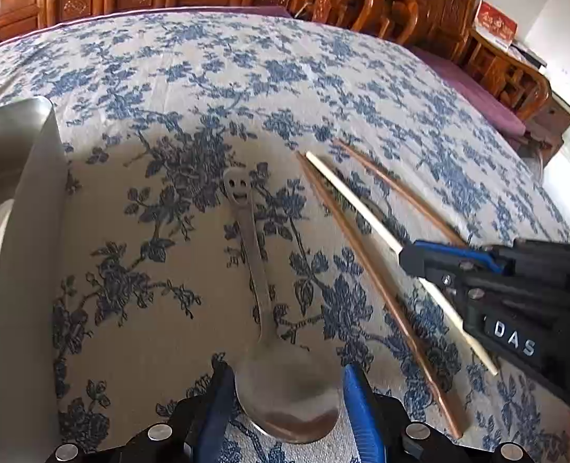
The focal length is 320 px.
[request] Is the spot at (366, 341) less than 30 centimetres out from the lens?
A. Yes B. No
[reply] A
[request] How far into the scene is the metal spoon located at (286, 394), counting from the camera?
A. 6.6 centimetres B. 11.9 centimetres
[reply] B
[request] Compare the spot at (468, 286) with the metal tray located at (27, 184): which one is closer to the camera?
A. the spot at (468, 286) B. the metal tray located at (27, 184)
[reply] B
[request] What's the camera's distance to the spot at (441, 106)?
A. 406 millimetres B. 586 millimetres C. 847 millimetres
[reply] A
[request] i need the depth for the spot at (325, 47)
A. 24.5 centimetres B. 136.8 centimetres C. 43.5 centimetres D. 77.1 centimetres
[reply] C
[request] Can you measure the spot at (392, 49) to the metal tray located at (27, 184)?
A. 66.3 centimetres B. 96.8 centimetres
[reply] A
